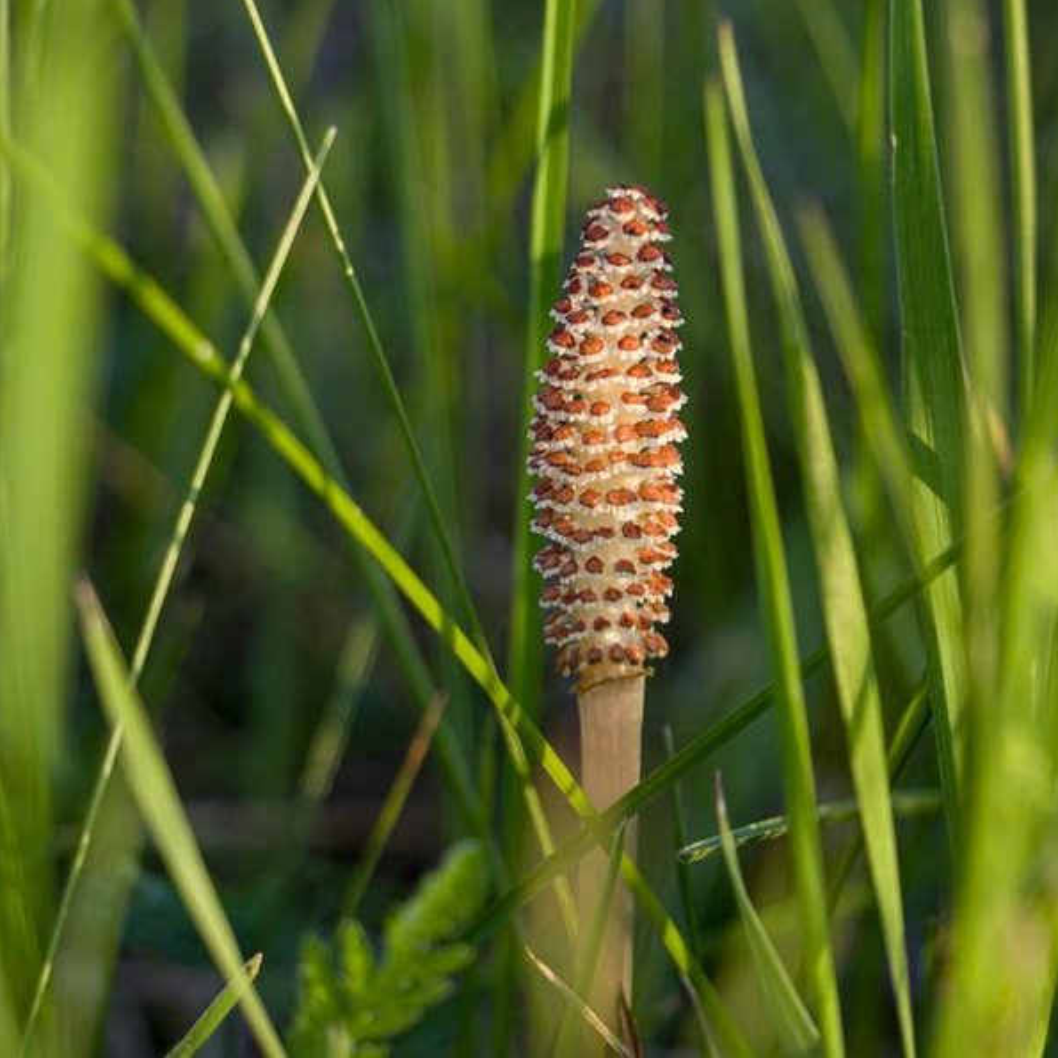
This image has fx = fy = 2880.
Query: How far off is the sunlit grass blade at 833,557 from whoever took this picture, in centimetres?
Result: Its depth is about 18cm.
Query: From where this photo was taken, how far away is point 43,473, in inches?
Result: It's 8in away.
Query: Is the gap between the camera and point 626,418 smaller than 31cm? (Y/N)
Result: Y
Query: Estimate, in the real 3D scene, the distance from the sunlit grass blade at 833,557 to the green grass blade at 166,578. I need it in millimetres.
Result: Best guess: 50mm.
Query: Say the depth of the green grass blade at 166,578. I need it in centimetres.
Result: I'd estimate 20cm.
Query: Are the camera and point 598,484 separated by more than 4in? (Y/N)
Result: Y
